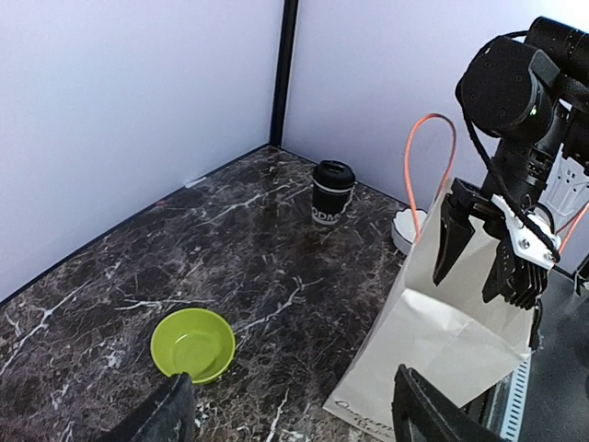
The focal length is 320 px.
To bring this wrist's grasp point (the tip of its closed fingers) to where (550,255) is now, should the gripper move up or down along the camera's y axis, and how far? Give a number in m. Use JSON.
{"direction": "up", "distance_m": 0.030}

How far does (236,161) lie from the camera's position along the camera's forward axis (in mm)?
846

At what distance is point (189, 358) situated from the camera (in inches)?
15.67

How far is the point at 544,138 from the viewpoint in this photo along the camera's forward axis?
0.189m

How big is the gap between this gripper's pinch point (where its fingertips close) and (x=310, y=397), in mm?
350

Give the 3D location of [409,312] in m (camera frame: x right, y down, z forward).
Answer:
(0.088, 0.065, 0.211)

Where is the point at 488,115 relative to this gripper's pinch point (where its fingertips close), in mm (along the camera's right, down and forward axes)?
(133, -125, 82)

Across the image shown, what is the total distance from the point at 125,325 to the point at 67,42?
18.19 inches

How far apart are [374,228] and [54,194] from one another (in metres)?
0.656

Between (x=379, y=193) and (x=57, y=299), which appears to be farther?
(x=379, y=193)

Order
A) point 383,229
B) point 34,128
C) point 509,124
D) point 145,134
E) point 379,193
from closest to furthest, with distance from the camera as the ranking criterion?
point 509,124
point 34,128
point 145,134
point 383,229
point 379,193

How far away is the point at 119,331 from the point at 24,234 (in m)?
0.258

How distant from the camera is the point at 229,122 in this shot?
798mm

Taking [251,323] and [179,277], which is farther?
[179,277]

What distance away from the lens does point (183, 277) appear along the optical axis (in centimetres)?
52.4

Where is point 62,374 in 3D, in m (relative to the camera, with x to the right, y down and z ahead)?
(-0.331, 0.224, 0.345)

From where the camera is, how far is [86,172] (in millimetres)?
508

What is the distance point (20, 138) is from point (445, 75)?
0.870 m

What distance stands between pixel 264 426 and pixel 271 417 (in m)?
0.016

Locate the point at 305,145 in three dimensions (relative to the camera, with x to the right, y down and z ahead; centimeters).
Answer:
(5.7, -24.1, 96.7)

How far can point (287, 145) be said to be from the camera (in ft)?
3.297

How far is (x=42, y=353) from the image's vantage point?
0.360m

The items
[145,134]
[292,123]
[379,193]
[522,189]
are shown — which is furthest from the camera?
[292,123]

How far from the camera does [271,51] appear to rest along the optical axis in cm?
79.6

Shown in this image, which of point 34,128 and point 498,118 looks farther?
point 34,128

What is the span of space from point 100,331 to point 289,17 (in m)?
0.869

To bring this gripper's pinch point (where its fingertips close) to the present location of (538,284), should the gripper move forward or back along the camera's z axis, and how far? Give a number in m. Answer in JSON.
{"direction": "forward", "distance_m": 0.068}
